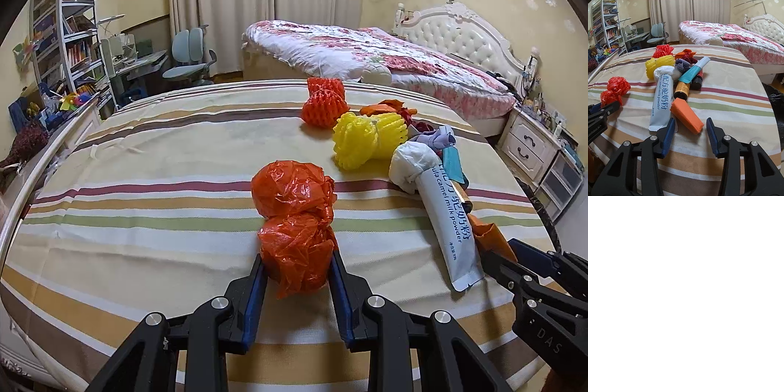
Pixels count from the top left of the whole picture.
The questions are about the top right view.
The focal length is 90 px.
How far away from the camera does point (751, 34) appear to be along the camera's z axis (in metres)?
1.113

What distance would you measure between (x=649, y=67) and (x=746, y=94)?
21.7 centimetres

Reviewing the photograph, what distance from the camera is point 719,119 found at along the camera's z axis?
0.133m

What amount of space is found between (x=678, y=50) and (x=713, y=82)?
0.816 feet

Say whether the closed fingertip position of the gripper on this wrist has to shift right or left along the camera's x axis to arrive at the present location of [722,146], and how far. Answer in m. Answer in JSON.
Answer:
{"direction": "right", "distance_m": 0.023}

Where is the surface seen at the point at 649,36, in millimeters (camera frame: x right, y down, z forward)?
(-1075, -1745, 2078)

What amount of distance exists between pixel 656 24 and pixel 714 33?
2067mm

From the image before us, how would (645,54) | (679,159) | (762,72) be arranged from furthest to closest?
(762,72) > (645,54) > (679,159)

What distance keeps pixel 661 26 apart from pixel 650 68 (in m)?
2.415

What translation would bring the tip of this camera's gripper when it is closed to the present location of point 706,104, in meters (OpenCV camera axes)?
(0.027, -0.025, 0.025)

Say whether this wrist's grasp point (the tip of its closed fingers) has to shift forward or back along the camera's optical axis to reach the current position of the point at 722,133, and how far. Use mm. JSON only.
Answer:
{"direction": "back", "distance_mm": 46}

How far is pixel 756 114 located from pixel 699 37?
0.677m

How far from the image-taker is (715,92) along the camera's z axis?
0.171 m

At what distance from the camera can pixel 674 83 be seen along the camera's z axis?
17.8 cm

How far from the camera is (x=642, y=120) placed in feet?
0.467

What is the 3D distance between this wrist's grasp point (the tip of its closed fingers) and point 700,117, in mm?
18

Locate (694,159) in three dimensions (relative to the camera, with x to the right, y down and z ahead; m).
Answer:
(0.010, 0.077, 0.099)

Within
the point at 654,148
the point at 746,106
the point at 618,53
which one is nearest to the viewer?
the point at 654,148

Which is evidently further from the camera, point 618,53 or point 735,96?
point 618,53

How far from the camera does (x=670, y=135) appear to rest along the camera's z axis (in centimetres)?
9.4

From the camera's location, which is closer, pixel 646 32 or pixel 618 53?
pixel 618 53

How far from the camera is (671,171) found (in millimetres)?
89

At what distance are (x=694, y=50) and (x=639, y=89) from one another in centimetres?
25.7

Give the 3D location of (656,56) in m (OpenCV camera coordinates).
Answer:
(-0.087, -0.122, 0.245)

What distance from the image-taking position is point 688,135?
122 mm

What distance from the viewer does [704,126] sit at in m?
0.128

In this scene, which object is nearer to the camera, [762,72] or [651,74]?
[651,74]
